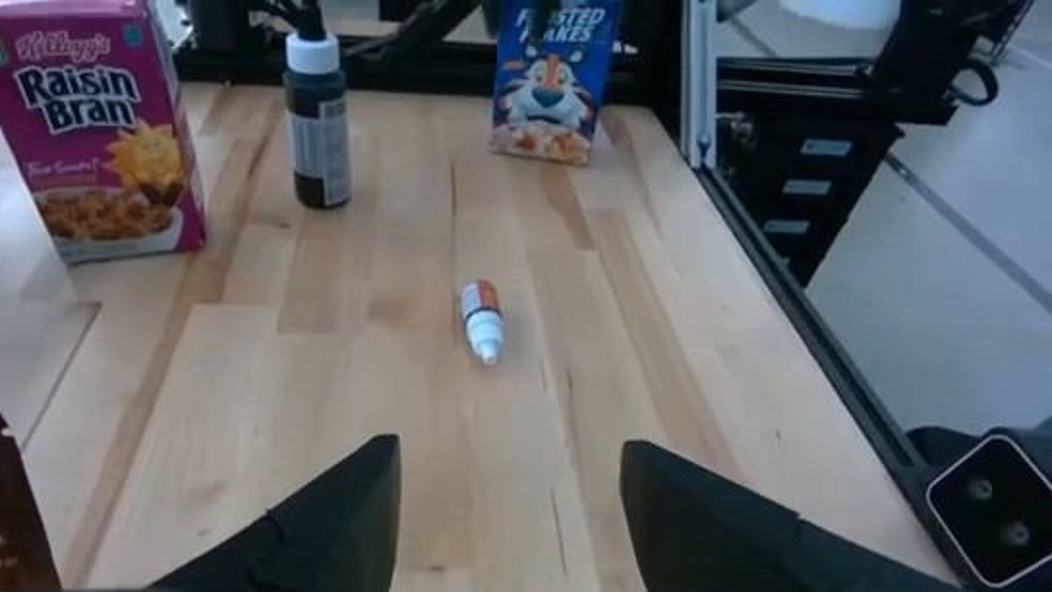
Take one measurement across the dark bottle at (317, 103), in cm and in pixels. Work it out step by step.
Real size ≈ 3.2 cm
Edge pixels: (287, 106), (345, 101)
Apparent size = √((345 − 287)² + (106 − 101)²) = 58 px
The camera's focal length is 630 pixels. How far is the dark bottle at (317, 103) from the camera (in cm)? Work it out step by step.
Distance = focal length × real size ÷ apparent size = 630 × 3.2 ÷ 58 = 34.8 cm
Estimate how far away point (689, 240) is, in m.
0.39
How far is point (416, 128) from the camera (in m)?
0.48
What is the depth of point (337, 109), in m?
0.35
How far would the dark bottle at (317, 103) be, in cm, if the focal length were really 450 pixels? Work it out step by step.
Distance = focal length × real size ÷ apparent size = 450 × 3.2 ÷ 58 = 24.8 cm
